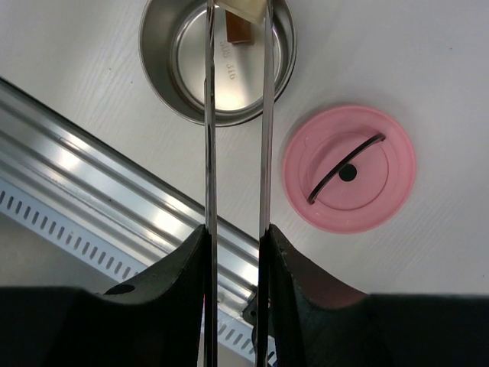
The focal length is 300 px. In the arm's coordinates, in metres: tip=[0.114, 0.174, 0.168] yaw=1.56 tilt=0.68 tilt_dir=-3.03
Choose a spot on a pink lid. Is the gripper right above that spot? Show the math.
Pink lid: pixel (361, 198)
Going straight down, the gripper lands at: (254, 174)
Error right in the image: about 0.102 m
Error up in the image: about -0.019 m
Image right, in the arm's axes = (cos(yaw), sin(yaw)) = (cos(1.56), sin(1.56)) = (0.011, 1.000)
Image up, in the arm's axes = (-sin(yaw), cos(yaw)) = (-1.000, 0.011)
Move = error right * image right + error up * image up = 0.102 * (0.011, 1.000) + (-0.019) * (-1.000, 0.011) = (0.020, 0.102) m
Target = tip + move = (0.114, 0.174) + (0.020, 0.102) = (0.134, 0.276) m
Distance to move = sqrt(0.020^2 + 0.102^2) = 0.104 m
Lined up (within 0.02 m)? 0.104 >= 0.02, so no
